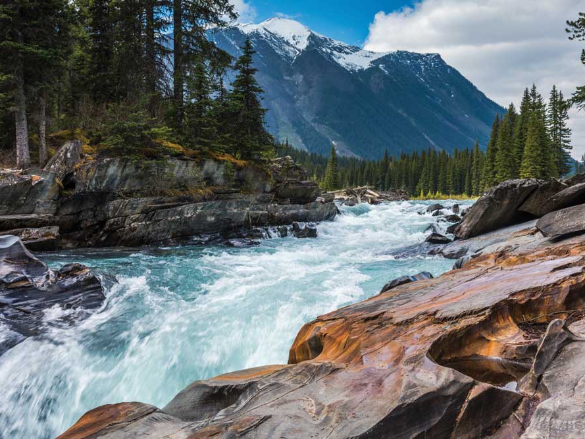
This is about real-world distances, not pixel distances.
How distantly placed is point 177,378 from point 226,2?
22.2 m

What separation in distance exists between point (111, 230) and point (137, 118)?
227 inches

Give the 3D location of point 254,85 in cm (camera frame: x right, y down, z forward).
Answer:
(-293, -1031, 2437)

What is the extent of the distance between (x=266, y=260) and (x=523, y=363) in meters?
11.7

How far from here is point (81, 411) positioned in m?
5.39

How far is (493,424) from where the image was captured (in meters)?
2.57

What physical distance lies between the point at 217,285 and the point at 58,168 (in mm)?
10194

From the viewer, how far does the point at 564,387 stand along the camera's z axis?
2.55 metres

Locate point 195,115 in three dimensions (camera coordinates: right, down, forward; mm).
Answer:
(-6051, -6460, 19734)

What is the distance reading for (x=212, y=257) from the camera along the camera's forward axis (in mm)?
14769

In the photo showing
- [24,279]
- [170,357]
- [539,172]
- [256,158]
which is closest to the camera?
[170,357]

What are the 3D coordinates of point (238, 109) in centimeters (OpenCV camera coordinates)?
(-376, -765, 2210)

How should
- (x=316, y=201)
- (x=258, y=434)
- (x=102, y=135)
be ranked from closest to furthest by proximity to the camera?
(x=258, y=434) < (x=102, y=135) < (x=316, y=201)

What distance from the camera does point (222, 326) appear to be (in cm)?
780

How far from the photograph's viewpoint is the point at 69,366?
6.14 meters

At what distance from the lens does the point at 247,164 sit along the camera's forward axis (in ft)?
72.0

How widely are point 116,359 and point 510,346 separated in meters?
6.92

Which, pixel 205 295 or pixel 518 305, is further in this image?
pixel 205 295

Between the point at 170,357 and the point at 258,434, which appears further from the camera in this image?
the point at 170,357

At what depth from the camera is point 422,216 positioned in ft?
93.0

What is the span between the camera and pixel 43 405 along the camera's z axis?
5.35 meters

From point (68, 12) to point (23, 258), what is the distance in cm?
1365
